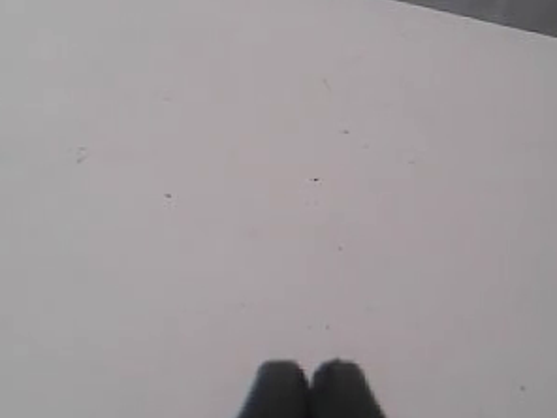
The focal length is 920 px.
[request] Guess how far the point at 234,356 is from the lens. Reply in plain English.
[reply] The point at 234,356 has a depth from the camera of 38.8 centimetres.
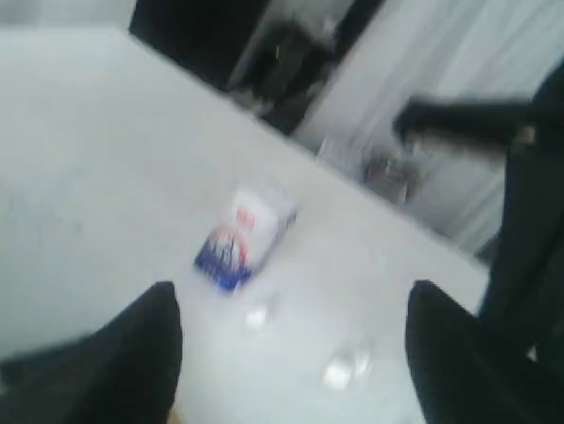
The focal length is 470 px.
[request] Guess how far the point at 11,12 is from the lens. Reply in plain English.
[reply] The point at 11,12 has a depth from the camera of 68.1 centimetres.
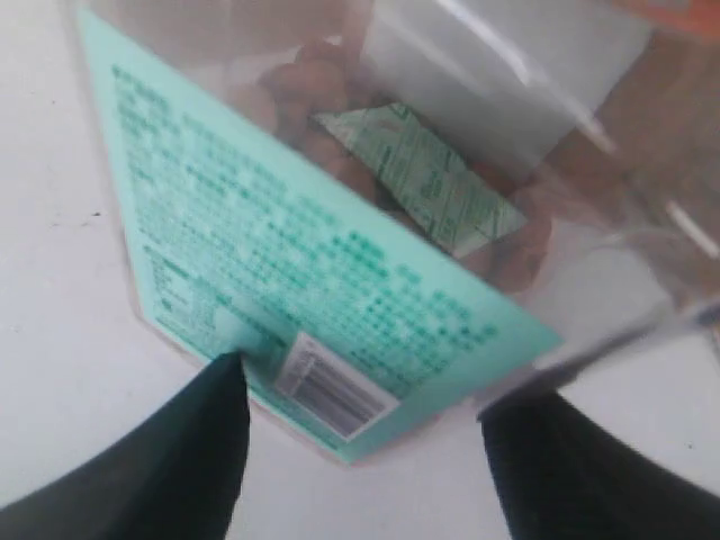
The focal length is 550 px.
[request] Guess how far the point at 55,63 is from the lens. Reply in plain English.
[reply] The point at 55,63 has a depth from the camera of 19.0 centimetres.
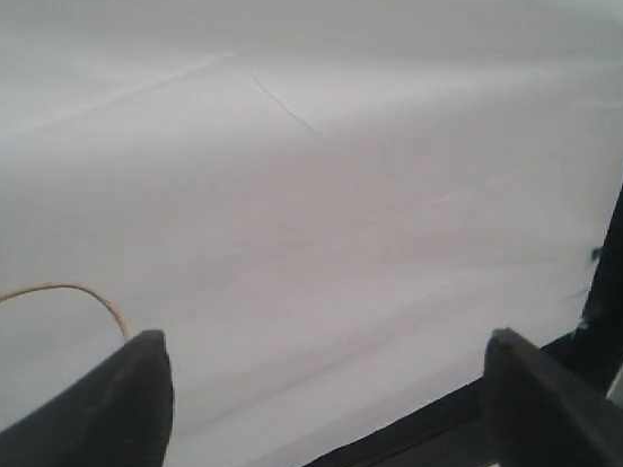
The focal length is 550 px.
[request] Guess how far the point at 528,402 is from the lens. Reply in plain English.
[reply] The point at 528,402 has a depth from the camera of 9.6 centimetres.
